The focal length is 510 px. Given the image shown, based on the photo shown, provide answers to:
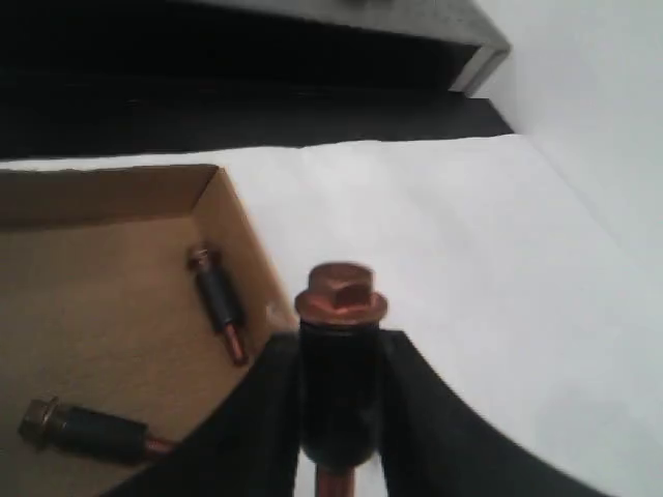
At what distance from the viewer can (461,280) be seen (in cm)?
34.1

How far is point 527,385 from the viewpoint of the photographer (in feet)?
1.062

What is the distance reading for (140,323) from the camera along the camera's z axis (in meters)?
0.239

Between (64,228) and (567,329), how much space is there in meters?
0.329

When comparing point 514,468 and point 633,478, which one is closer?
point 514,468

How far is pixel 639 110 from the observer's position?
483 millimetres

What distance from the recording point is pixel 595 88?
509 mm

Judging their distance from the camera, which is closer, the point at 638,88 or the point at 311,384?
the point at 311,384

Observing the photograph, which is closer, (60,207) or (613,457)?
(60,207)

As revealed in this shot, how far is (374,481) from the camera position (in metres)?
0.247

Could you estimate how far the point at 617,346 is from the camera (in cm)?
39.0

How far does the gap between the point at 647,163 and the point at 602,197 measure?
2.03 inches

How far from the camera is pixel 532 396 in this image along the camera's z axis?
1.053 feet

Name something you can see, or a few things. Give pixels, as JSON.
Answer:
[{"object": "cardboard box", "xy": [125, 269]}]

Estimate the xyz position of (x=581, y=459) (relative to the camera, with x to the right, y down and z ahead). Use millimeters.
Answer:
(152, 142, 315)

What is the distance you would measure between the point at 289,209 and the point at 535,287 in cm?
19.4

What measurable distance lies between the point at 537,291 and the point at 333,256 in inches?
6.55

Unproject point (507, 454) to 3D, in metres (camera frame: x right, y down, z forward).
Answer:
(0.023, 0.031, 0.069)
